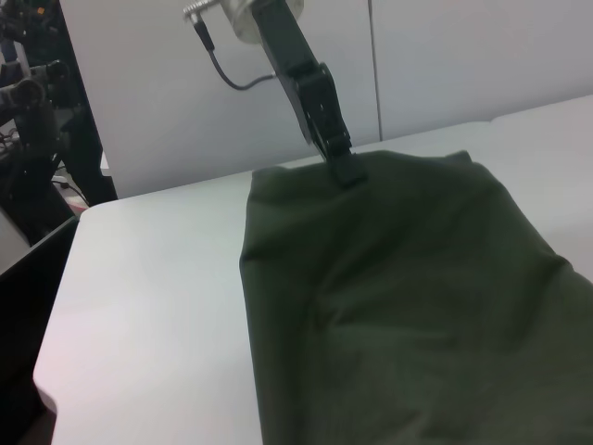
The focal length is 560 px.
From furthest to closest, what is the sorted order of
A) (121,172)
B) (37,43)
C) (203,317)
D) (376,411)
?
(37,43) → (121,172) → (203,317) → (376,411)

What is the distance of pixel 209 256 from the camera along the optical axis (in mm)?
556

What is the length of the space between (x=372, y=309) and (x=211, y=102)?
0.485 metres

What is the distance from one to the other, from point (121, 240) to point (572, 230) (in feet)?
1.498

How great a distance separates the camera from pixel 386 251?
0.469 m

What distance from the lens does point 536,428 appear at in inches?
11.32

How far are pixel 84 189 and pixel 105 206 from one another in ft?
4.002

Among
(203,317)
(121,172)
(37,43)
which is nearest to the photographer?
(203,317)

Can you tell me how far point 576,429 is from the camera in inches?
11.06

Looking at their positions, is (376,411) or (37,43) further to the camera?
(37,43)

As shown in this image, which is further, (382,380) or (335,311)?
(335,311)

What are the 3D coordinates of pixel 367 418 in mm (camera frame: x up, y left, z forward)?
(-110, -37, 319)

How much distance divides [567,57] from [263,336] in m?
0.747

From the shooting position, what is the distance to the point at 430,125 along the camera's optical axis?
0.873 m

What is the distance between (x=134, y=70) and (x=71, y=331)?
0.423 meters

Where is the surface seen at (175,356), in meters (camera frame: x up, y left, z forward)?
(-0.095, 0.091, 0.407)

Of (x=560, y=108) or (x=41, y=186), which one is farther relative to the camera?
(x=41, y=186)

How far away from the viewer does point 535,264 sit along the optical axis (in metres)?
0.413

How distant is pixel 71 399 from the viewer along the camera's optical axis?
0.380m

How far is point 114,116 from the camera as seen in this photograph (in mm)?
778

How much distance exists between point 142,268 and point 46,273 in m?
0.225

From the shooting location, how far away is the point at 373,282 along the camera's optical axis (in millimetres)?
441

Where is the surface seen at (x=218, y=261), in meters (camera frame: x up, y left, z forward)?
(-0.036, 0.081, 0.542)
